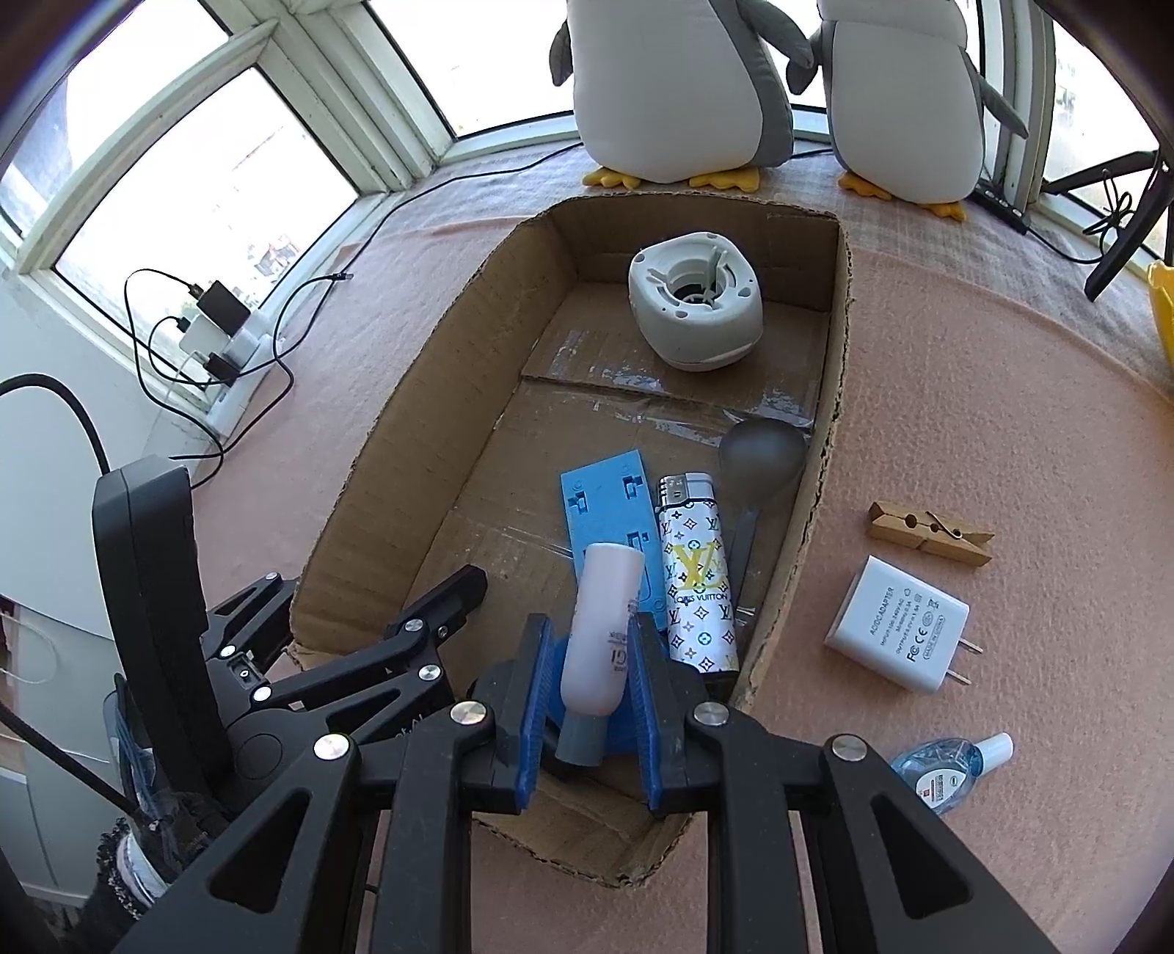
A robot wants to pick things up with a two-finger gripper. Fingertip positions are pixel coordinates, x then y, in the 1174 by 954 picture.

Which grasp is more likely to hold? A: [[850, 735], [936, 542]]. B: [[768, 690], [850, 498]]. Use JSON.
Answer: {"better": "A", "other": "slips"}

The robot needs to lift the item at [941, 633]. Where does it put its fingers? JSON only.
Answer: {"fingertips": [[857, 699], [916, 563]]}

